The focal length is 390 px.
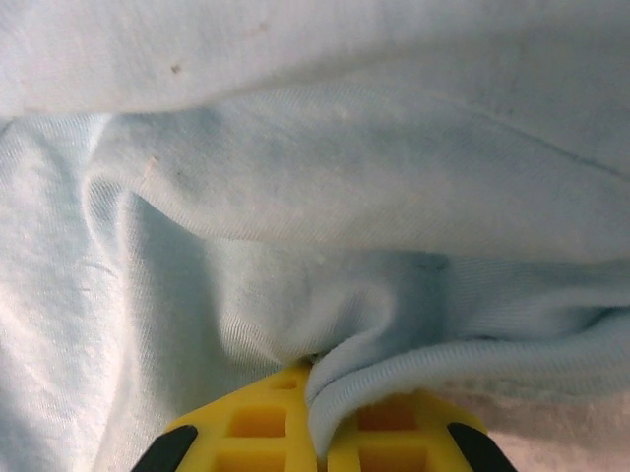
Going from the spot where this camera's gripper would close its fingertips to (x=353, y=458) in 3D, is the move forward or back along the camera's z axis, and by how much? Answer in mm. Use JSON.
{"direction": "back", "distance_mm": 38}

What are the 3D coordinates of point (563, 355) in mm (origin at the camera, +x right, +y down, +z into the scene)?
(46, 22, 71)

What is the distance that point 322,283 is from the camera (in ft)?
0.28

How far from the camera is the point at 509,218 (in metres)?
0.07

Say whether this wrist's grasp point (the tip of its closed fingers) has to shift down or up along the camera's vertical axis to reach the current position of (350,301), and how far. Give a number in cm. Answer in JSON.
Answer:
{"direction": "up", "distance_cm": 2.2}

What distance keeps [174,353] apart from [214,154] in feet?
0.16

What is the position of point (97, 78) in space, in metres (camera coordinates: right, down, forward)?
(-0.052, -0.038, 0.091)

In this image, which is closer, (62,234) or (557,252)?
(557,252)

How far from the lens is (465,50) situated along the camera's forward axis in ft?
0.23

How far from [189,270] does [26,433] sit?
9.0cm

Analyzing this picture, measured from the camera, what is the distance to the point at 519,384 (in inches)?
3.06

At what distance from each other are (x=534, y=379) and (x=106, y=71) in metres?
0.11

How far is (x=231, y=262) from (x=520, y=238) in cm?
6.2

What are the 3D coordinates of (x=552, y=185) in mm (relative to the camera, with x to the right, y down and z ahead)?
(44, -9, 71)

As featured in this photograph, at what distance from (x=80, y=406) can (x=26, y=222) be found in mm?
59

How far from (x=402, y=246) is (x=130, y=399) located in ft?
0.26

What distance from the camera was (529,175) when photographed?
0.07 meters

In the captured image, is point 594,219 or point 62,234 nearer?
point 594,219

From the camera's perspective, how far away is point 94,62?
0.09 m

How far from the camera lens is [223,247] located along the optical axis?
0.300 ft

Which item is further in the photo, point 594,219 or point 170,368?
point 170,368

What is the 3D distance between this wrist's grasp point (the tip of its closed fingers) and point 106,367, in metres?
0.06

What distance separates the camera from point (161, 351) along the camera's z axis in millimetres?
91

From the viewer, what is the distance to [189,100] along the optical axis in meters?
0.09

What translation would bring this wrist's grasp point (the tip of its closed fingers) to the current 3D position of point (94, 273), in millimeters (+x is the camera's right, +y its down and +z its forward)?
(-63, -25, 12)
